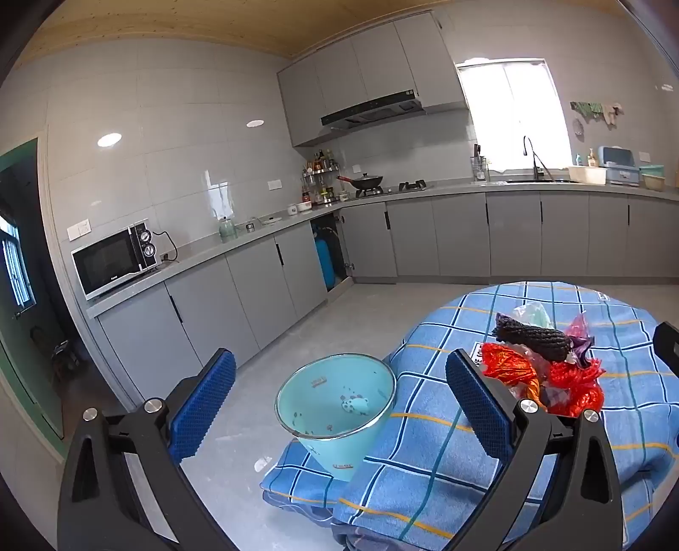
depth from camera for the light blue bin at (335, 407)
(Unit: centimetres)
From where the picture was taken, the light blue bin at (335, 407) is about 56.5 centimetres away.
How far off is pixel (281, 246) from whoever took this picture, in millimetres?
Relative to the camera, pixel (281, 246) sits at a depth of 1706 millimetres.
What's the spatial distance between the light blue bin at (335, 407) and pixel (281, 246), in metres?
A string stretched from the light blue bin at (335, 407) to pixel (281, 246) would measure 1.310 metres.
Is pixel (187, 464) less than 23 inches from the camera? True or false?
False.
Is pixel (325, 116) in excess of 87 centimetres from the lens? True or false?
True.
